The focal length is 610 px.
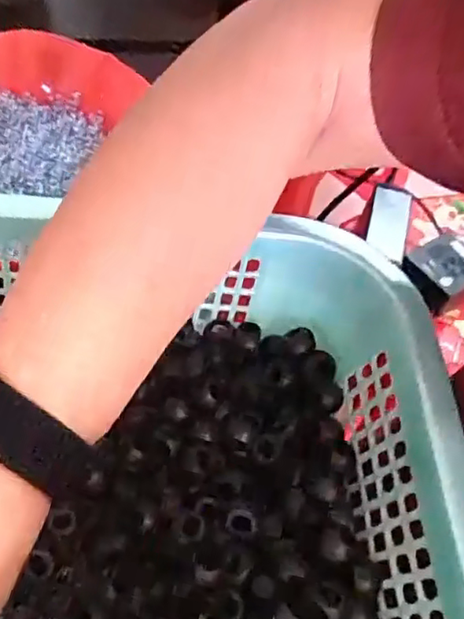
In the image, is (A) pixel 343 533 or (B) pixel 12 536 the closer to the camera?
(B) pixel 12 536

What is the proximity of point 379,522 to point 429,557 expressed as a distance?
0.031 meters

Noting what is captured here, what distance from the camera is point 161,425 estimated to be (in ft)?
0.989

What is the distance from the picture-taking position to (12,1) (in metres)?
0.554

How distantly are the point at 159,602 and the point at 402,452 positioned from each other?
12.1 centimetres

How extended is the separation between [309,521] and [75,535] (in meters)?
0.104

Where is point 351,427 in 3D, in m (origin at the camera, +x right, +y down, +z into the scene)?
(0.055, 0.056, 0.302)

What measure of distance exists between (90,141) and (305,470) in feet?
0.874

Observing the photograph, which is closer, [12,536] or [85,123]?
[12,536]

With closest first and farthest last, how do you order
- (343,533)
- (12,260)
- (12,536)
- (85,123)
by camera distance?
1. (12,536)
2. (343,533)
3. (12,260)
4. (85,123)

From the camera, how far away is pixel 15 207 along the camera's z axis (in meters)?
0.277

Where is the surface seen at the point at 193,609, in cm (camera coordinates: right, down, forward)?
(-1.7, 12.7, 25.7)

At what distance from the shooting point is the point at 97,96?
47.2 centimetres

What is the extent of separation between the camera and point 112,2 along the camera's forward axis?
2.192 feet

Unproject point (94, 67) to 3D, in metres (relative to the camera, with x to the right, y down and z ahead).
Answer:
(-0.105, -0.184, 0.452)

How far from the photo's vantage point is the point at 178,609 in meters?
0.256

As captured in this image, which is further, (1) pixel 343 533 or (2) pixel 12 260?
(2) pixel 12 260

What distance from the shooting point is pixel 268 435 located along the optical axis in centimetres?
30.4

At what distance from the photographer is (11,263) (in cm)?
29.8

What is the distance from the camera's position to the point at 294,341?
0.324 metres

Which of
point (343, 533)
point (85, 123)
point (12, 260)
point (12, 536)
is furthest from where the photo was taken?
point (85, 123)

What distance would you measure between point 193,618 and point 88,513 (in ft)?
0.208

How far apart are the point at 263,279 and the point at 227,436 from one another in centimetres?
8.0
